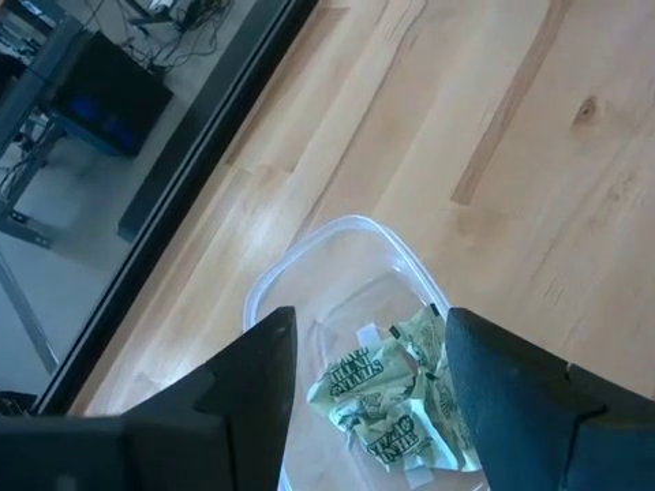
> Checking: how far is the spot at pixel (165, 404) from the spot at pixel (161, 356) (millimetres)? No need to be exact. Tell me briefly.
Roughly 289 mm in a straight line.
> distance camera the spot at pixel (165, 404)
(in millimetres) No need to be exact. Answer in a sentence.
The camera is 61 mm from the spot at pixel (165, 404).
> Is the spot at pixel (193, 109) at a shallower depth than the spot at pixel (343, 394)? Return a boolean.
false
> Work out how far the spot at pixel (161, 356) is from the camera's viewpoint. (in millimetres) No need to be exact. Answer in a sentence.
It's roughly 325 mm from the lens.
